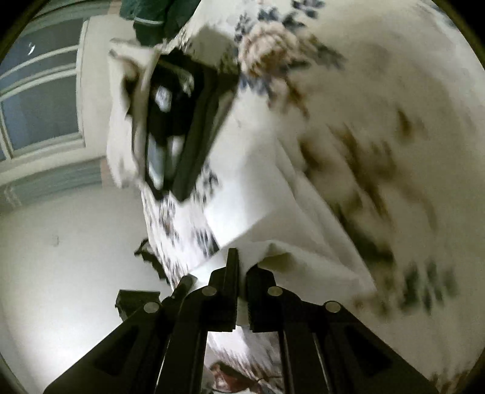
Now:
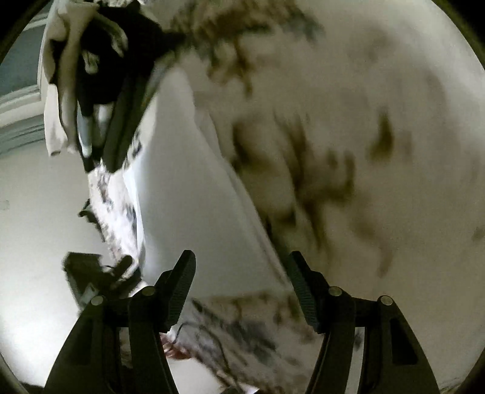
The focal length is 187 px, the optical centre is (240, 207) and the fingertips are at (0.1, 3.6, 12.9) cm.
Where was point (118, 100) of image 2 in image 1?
[189, 133]
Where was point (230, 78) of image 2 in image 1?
[288, 106]
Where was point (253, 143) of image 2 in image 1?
[318, 152]
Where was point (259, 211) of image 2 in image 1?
[331, 206]
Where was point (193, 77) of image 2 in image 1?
[255, 110]
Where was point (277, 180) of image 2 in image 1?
[341, 175]
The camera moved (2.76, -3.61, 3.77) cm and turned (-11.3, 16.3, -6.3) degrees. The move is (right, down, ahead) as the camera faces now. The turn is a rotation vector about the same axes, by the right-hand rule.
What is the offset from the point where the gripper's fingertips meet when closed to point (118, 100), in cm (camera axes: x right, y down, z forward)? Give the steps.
Match in image 1: (189, 133)
Lens distortion: too large to triangulate
Depth ≈ 18.9 cm
Right of the camera ≈ -17.1 cm
Down from the camera ≈ -15.0 cm
Offset = (right, down, depth) − fingertips = (-17.1, -15.0, 18.9) − (0.1, 3.6, 12.9) = (-17.2, -18.6, 6.0) cm
If I closed now, would that point be between the fingertips? no
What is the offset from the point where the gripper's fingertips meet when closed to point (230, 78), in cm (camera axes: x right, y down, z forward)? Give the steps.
Match in image 1: (288, 106)
Lens distortion: too large to triangulate
Depth ≈ 13.5 cm
Right of the camera ≈ -0.8 cm
Down from the camera ≈ -11.3 cm
Offset = (right, down, depth) − fingertips = (-0.8, -11.3, 13.5) − (0.1, 3.6, 12.9) = (-0.9, -14.9, 0.6) cm
If I closed now, would that point be between the fingertips? no
